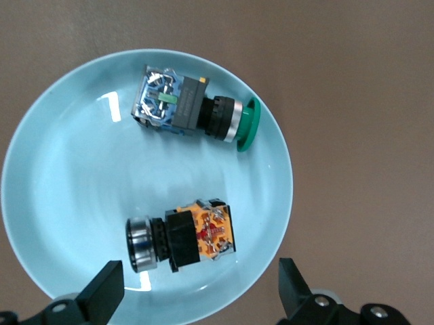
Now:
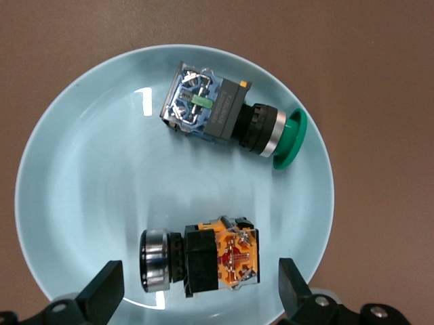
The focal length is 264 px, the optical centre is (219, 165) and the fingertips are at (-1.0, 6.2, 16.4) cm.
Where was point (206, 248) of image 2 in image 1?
[186, 226]
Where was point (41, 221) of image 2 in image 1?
[29, 223]
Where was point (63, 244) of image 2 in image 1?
[52, 241]
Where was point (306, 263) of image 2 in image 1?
[274, 232]
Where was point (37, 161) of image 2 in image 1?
[19, 167]
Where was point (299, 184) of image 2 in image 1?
[261, 164]
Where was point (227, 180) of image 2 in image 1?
[198, 167]
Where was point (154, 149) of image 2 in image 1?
[129, 146]
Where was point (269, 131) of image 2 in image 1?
[229, 118]
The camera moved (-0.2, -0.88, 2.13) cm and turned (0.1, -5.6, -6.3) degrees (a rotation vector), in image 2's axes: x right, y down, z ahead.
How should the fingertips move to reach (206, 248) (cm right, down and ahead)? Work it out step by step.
Same point in image 1: (186, 226)
Lens distortion: small
Without the rotation = (186, 226) rotated by (-0.1, 5.6, 6.3) degrees = (205, 223)
Disparity in y = 223 - 248 = -25 px
Pixels from centre = 223 - 165 = 58 px
Depth = (focal length * move down - pixels from centre * move ahead) / disparity = (264 * (-0.88) - 58 * 2.13) / (-25) = (-232.32 - 123.54) / (-25) = -355.86 / (-25) = 14.2 cm
Right of the camera = (x - centre x) * depth / focal length = (206 - 219) * 14.2 / 264 = -0.7 cm
Down from the camera = (y - centre y) * depth / focal length = (248 - 165) * 14.2 / 264 = 4.5 cm
Offset = (right, down, depth) - fingertips = (-0.7, 4.5, 14.2) - (-1.0, 6.2, 16.4) = (0.3, -1.7, -2.2) cm
Is that point where the fingertips would close? no
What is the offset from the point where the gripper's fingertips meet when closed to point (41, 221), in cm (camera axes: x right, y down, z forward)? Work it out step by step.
Same point in image 1: (29, 223)
Lens distortion: small
Without the rotation = (29, 223) rotated by (-0.1, 5.6, 6.3) degrees = (61, 201)
Disparity in x = 61 - 41 = 20 px
Pixels from centre = 61 - 219 = -158 px
Depth = (focal length * move right - pixels from centre * move ahead) / disparity = (264 * (-0.2) - (-158) * 2.13) / 20 = (-52.8 - (-336.54)) / 20 = 283.74 / 20 = 14.2 cm
Right of the camera ≈ -9.7 cm
Down from the camera ≈ 3.1 cm
Offset = (right, down, depth) - fingertips = (-9.7, 3.1, 14.2) - (-1.0, 6.2, 16.4) = (-8.7, -3.1, -2.2) cm
Is that point where the fingertips would close? no
